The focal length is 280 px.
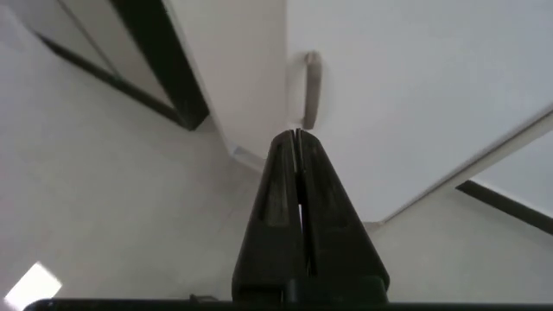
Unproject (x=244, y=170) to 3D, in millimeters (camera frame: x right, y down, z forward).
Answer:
(-106, 55, 962)

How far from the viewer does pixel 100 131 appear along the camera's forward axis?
106.9cm

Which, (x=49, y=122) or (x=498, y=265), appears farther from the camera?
(x=49, y=122)

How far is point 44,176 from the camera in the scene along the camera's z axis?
39.84 inches

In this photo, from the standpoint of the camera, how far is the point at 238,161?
3.200 ft

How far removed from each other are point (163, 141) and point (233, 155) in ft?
0.90

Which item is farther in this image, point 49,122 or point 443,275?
point 49,122

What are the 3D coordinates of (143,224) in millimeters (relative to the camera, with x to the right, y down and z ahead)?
(-426, 227, 912)

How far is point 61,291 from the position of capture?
0.85 metres

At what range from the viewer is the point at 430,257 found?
80.6 centimetres

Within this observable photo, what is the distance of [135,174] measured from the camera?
98.4 centimetres

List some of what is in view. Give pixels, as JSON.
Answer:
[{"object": "metal handle", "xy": [312, 91]}]

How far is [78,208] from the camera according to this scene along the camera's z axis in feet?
3.13

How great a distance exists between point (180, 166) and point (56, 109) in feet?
2.00

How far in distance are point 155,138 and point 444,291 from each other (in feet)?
3.42

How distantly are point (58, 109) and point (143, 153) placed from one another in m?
0.45

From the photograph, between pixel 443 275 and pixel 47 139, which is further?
pixel 47 139

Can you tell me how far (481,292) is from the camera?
758 mm
